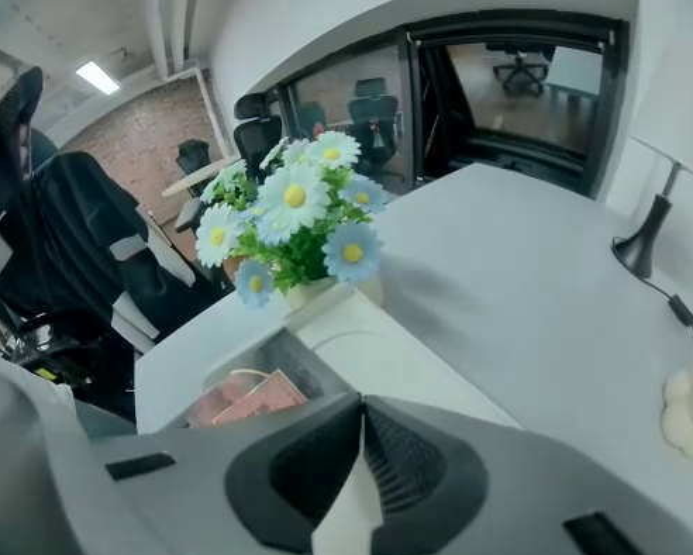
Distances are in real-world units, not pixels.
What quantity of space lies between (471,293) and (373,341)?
0.167 metres

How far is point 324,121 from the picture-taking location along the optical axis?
1.614m

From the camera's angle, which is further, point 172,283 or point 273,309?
point 172,283

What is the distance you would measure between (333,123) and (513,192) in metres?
1.639

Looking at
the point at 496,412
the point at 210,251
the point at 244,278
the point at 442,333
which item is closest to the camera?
the point at 496,412

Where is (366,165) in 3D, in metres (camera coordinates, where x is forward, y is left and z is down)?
(1.524, -0.148, -0.864)

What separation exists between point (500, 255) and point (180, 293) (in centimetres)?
57.4

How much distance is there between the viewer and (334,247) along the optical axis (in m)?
0.130

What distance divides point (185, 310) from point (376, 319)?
0.427m

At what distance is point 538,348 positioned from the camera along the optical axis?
0.160 metres

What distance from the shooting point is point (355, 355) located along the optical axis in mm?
129

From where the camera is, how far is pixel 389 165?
52.51 inches

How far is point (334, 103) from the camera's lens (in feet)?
4.535

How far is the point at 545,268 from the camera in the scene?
229 millimetres

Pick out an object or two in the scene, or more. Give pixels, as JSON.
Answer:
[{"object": "small white packet", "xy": [347, 531]}]

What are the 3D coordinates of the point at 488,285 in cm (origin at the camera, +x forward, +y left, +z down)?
(23.3, -17.8, 0.9)

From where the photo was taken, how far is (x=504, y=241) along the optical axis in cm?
28.6

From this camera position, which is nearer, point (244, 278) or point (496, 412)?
point (496, 412)
